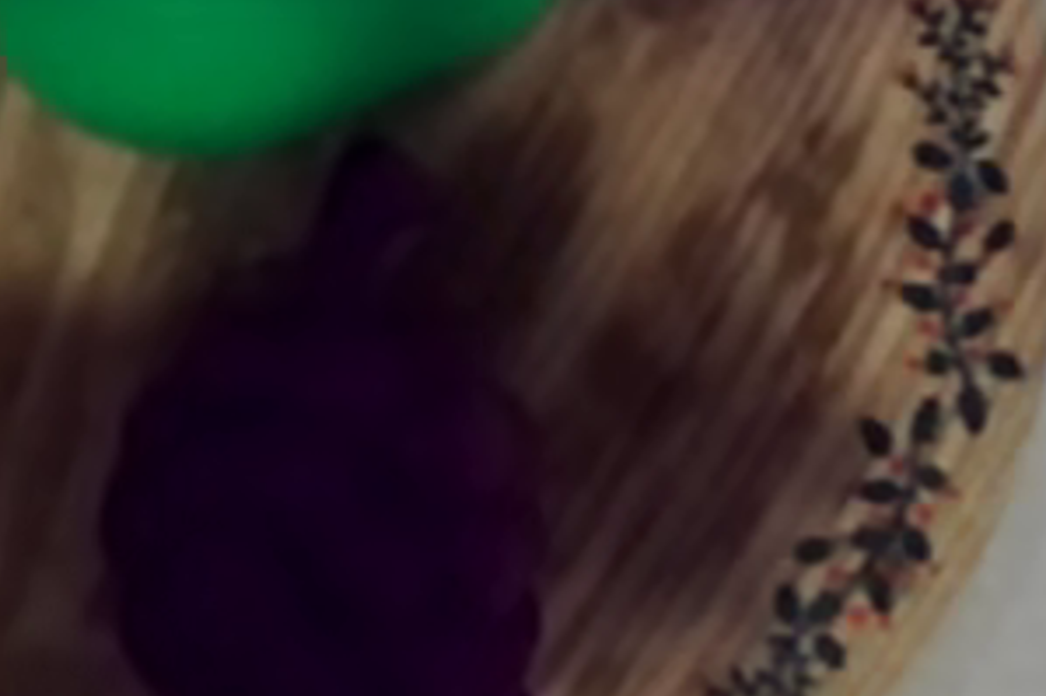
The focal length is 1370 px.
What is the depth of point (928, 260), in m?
0.21
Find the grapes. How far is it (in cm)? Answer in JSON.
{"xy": [330, 585], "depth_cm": 18.0}
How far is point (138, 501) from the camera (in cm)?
18.9
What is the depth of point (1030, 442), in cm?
22.8
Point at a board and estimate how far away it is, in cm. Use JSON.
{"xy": [757, 253], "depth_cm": 21.5}
